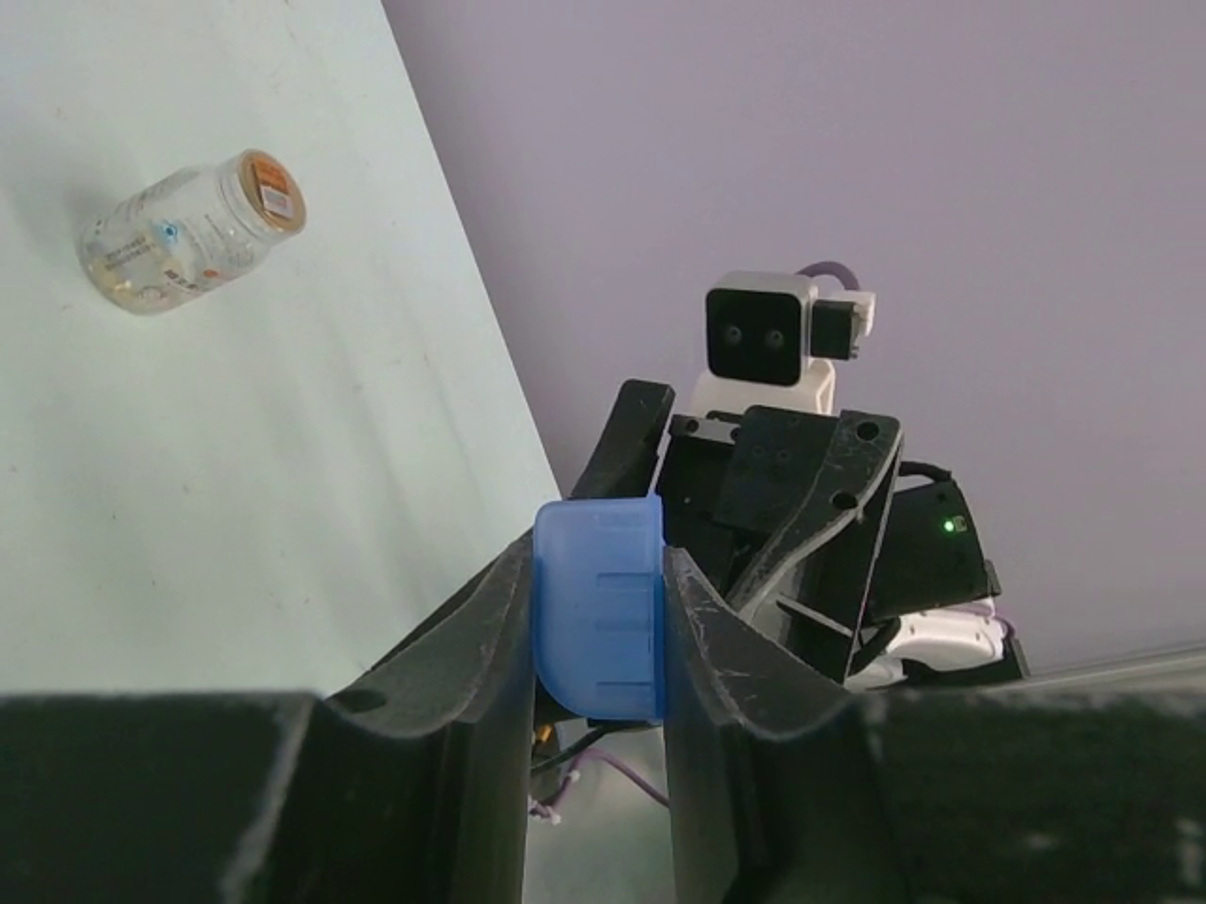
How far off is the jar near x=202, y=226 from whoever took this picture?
31.9 centimeters
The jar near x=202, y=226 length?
10.2 centimeters
